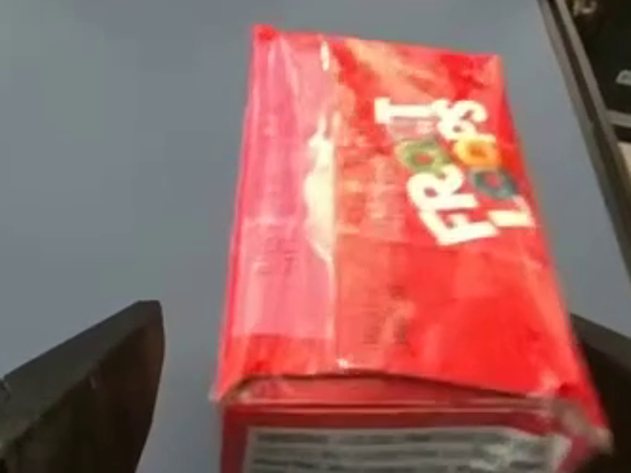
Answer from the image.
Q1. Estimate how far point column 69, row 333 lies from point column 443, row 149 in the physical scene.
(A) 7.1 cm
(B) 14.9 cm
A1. B

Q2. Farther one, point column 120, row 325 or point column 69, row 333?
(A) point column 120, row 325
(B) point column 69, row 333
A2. B

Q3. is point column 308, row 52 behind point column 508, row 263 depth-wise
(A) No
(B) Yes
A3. B

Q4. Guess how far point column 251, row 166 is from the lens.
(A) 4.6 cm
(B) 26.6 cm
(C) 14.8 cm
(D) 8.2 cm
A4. D

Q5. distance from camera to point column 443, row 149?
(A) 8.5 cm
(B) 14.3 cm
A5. A

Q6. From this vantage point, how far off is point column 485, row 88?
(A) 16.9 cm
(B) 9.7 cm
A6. B

